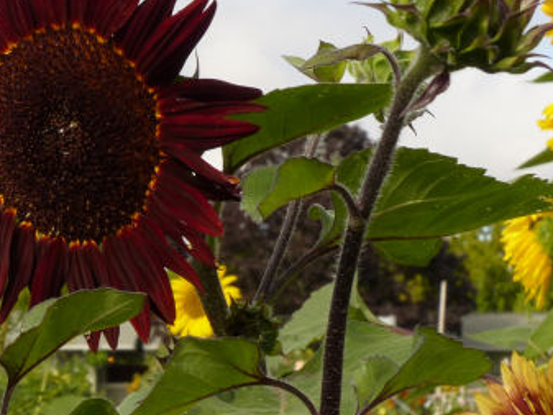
spatial distance the bud with green bracts at (x=461, y=7) to the sunflower stem at (x=335, y=378)	5.2 inches
the sunflower stem at (x=335, y=378) camera distance	25.0 inches
depth of the sunflower dark center disc at (x=69, y=133)	27.0 inches
distance between the sunflower dark center disc at (x=69, y=133) and the large green leaf at (x=452, y=197)	5.7 inches
distance camera to the large green leaf at (x=452, y=197)	27.1 inches
the bud with green bracts at (x=461, y=7) z distance from camera	24.0 inches
